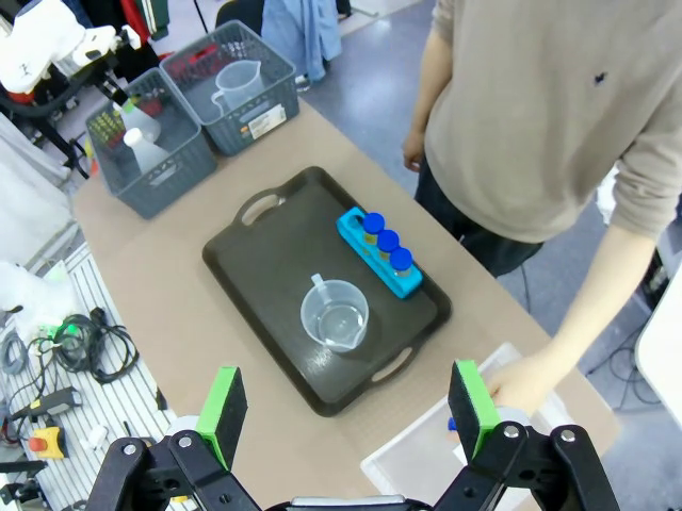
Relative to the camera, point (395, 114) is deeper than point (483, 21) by 1.51 m.
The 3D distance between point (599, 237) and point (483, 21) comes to 1.60 m.
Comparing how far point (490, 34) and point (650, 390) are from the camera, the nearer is point (490, 34).
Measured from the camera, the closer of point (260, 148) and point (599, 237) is point (260, 148).
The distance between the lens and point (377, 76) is 2.04 m.
